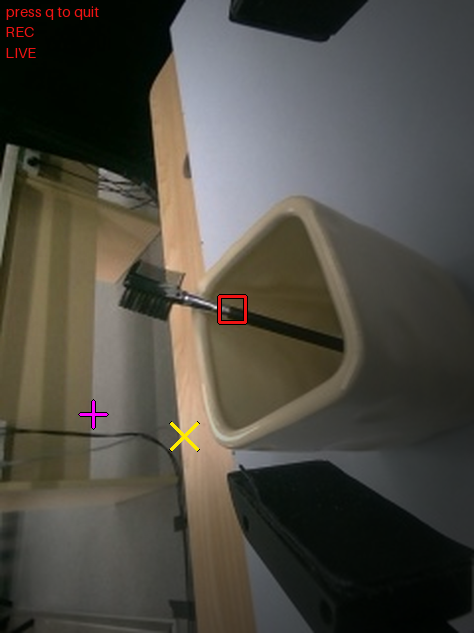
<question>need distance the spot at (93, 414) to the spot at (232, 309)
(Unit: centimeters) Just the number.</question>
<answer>237.5</answer>
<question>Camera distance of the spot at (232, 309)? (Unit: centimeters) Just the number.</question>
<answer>19.5</answer>
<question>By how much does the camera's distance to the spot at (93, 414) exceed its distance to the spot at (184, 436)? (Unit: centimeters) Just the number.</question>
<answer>194.6</answer>
